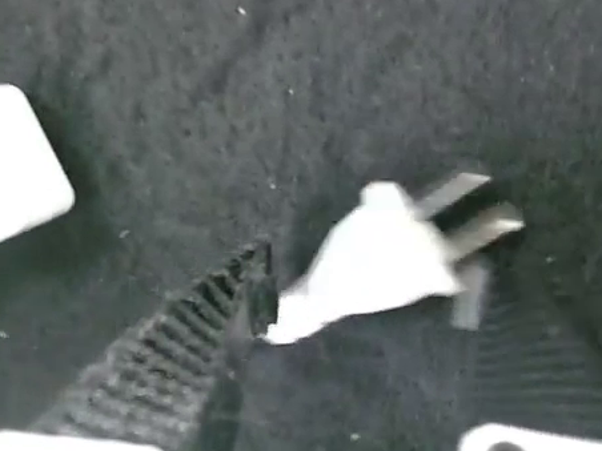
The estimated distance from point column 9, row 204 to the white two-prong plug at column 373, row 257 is 75 mm.
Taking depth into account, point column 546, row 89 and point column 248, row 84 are 58 mm apart.
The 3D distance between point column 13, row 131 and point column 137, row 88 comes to 26 mm.
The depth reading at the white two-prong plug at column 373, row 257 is 118 mm.
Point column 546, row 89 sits 112 mm from the camera.
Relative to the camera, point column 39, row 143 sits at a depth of 128 mm.
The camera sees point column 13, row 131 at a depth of 125 mm.
